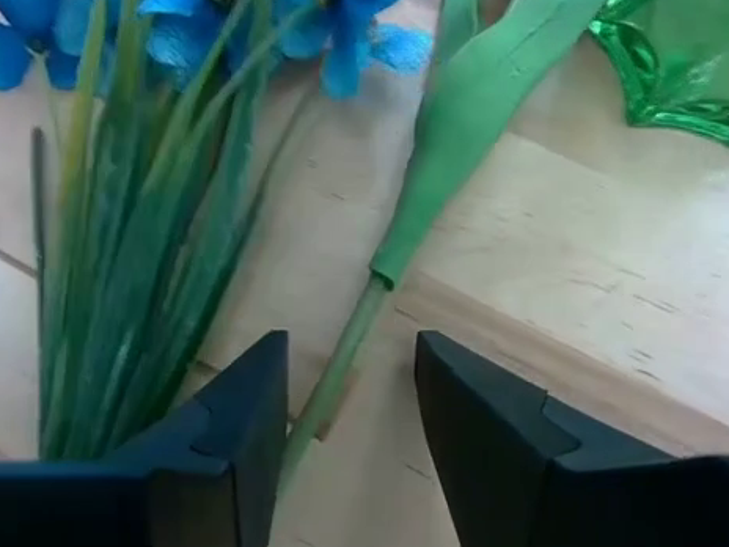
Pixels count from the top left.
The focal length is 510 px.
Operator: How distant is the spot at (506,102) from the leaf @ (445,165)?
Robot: Roughly 2.0cm in a straight line.
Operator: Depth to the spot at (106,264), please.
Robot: Depth: 9.9cm.
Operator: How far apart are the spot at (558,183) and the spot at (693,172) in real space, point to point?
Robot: My estimate is 3.5cm.
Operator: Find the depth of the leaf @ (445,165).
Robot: The camera is 11.2cm from the leaf @ (445,165).
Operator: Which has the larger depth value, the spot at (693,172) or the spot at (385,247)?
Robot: The spot at (693,172), it's more distant.
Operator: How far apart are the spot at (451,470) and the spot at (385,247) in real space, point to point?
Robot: Somewhere around 4.7cm.
